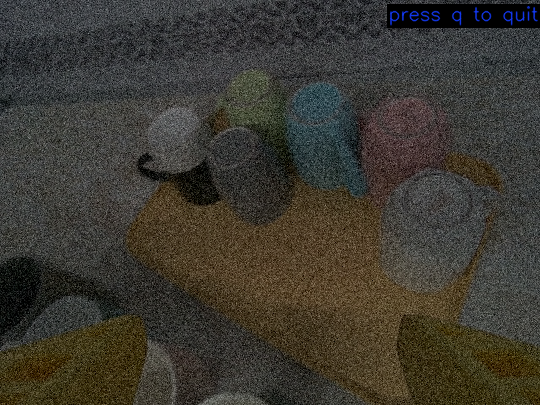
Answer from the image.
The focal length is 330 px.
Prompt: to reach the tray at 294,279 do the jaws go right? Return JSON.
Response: {"result": true}

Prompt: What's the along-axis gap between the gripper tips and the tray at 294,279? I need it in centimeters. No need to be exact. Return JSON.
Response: {"result_cm": 22}

